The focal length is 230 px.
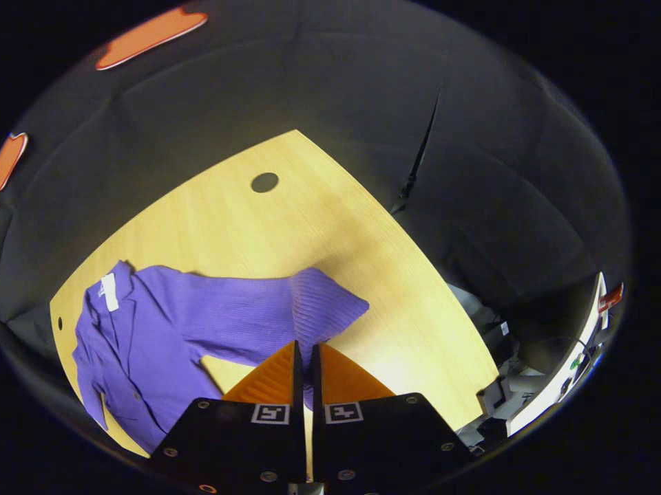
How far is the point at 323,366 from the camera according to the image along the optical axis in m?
0.11

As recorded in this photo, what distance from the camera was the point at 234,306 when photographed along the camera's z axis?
285 millimetres

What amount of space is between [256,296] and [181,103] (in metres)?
0.38

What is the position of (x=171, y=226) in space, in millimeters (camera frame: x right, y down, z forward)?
(-318, -52, 362)

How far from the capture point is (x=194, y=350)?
0.25m

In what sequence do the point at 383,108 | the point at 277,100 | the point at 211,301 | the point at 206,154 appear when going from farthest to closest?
the point at 383,108 > the point at 206,154 > the point at 277,100 > the point at 211,301

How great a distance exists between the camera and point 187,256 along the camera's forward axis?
33.0 centimetres

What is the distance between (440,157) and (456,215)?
27.3 cm

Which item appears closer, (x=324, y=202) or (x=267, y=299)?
(x=267, y=299)

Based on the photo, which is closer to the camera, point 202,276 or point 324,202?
point 202,276

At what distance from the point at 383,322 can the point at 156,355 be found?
35.5cm

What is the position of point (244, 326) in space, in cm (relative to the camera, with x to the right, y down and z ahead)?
(-11.6, 12.5, 27.1)

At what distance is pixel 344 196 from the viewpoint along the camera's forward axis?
0.38m

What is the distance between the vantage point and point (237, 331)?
267 mm

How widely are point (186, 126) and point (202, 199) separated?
179mm

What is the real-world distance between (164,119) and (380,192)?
0.75 metres

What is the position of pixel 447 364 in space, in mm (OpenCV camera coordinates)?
(171, 179, 237)

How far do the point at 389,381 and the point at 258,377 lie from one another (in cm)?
22.0

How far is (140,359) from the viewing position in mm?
217

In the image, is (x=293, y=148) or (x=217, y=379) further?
(x=293, y=148)

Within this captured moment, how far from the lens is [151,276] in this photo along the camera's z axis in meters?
0.30

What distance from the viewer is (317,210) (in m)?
0.36

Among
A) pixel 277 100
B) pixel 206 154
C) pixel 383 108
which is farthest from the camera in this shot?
pixel 383 108
